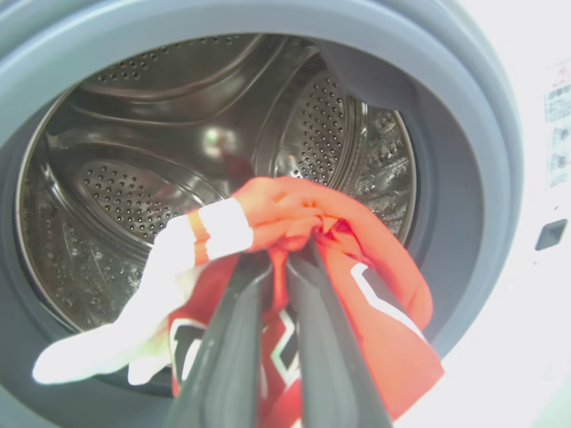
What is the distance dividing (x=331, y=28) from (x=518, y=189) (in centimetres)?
14.9

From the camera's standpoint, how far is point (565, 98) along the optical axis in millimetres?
151

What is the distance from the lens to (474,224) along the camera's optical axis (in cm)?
21.2

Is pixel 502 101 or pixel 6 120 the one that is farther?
pixel 502 101

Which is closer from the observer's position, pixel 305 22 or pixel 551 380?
pixel 305 22

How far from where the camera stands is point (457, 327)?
0.24m

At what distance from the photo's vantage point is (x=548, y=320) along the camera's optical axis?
0.814 feet

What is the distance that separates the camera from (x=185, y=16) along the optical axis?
0.328 feet

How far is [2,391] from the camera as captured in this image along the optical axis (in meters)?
0.17

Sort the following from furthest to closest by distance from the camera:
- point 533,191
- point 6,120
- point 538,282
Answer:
point 538,282 → point 533,191 → point 6,120

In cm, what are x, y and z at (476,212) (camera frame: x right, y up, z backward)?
(13.4, 0.1, -20.5)

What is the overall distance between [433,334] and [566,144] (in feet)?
0.57

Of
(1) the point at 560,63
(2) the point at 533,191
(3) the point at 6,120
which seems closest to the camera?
(3) the point at 6,120

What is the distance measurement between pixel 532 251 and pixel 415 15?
193 mm

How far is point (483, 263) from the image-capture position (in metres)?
0.21

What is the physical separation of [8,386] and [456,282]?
315 mm

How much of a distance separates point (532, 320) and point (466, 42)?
0.829ft

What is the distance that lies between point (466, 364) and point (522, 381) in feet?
0.18

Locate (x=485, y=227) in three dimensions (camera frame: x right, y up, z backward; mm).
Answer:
(137, -10, -200)

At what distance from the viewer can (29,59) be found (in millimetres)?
98

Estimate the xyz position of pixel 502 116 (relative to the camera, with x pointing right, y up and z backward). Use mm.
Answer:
(110, 50, -146)

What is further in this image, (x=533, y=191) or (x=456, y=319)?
(x=456, y=319)

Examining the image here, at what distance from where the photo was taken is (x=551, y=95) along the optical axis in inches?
5.87
